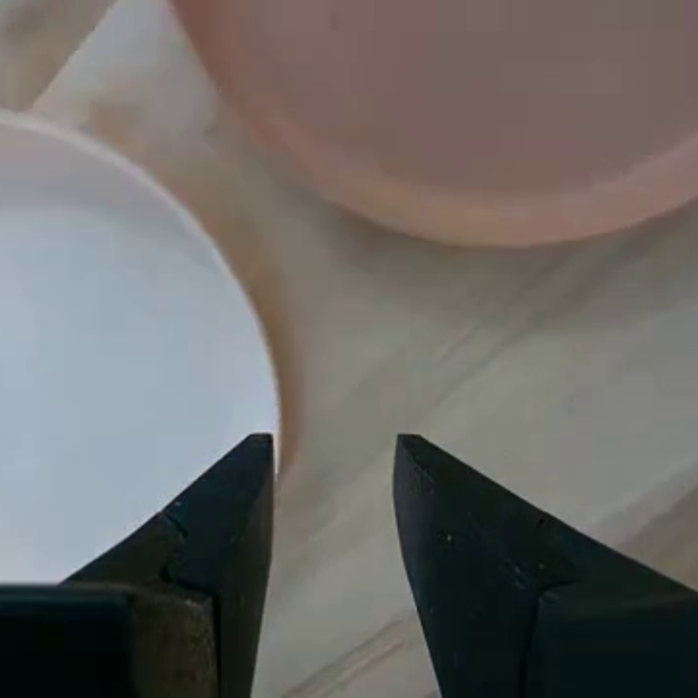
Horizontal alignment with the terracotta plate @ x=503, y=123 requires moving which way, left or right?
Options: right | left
right
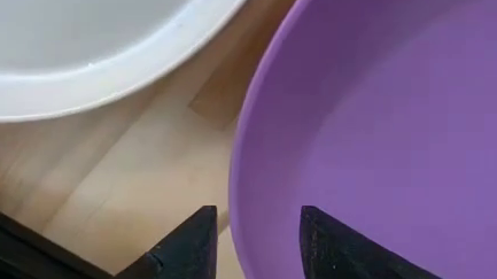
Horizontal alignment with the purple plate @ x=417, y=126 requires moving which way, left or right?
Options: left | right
right
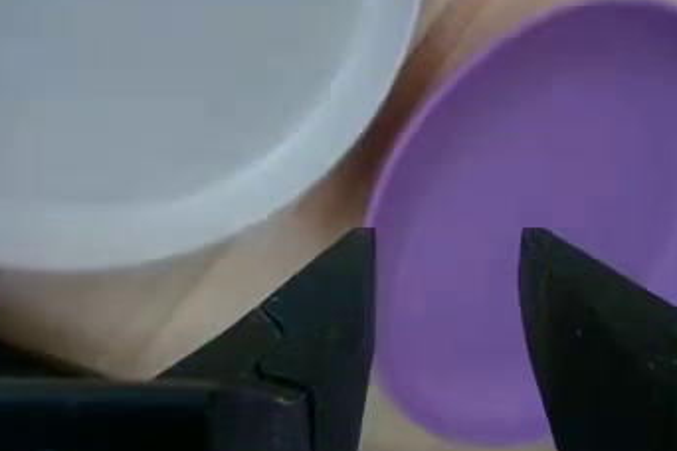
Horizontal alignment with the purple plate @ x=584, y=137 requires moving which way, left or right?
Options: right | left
right
